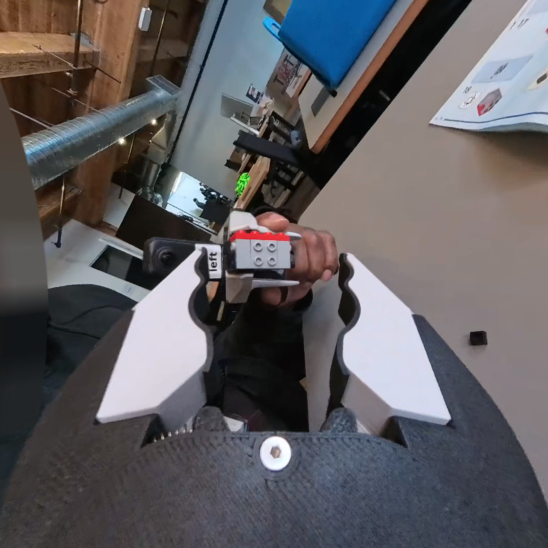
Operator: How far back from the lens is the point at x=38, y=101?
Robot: around 3.35 m
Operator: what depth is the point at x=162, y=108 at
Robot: around 4.91 m
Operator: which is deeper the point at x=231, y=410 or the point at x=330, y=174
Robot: the point at x=330, y=174
